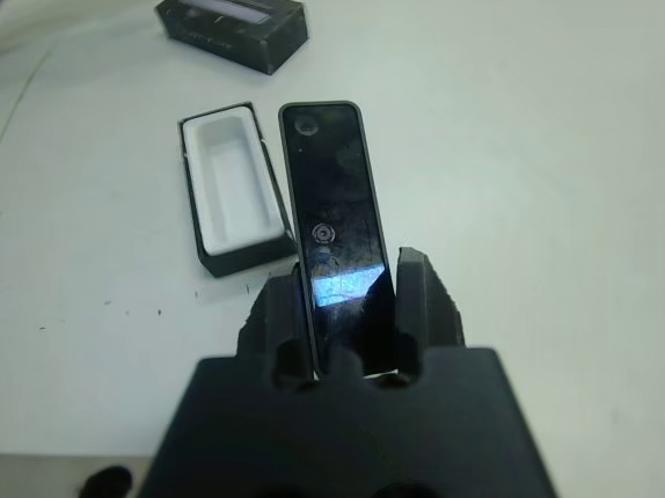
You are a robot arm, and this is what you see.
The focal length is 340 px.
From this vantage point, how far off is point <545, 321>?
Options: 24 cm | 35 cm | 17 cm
17 cm

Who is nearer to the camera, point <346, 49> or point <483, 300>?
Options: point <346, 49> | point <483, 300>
point <483, 300>

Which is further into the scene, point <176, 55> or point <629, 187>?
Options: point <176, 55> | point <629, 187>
point <176, 55>

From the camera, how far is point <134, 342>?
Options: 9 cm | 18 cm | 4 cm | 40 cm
18 cm

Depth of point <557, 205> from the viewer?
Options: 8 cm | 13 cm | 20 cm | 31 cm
20 cm

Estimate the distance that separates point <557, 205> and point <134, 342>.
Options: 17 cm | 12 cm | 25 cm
25 cm

